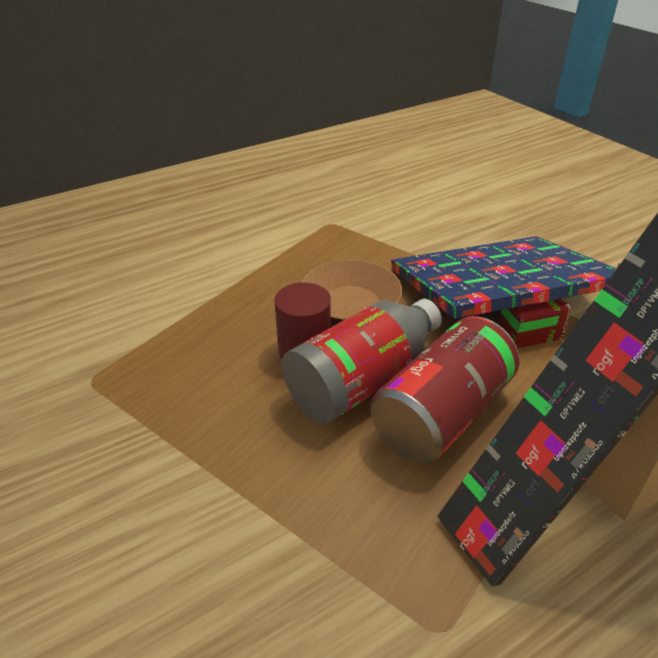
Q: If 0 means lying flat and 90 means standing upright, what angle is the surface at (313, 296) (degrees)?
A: 0
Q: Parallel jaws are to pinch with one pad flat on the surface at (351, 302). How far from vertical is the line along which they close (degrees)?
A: 0
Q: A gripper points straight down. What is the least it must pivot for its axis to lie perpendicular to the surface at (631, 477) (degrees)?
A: 90
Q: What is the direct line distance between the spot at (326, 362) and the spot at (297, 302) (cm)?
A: 8.4
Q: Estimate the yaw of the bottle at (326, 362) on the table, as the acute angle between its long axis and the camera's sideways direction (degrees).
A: 41
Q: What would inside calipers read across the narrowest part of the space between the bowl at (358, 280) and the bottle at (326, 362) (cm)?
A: 0.8
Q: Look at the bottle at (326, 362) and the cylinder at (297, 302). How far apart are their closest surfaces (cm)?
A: 0.9
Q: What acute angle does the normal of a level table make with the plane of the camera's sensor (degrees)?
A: 40
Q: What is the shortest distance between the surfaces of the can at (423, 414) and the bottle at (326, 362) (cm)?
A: 0.4
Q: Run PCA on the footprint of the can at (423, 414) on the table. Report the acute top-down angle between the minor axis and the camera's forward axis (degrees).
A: 48
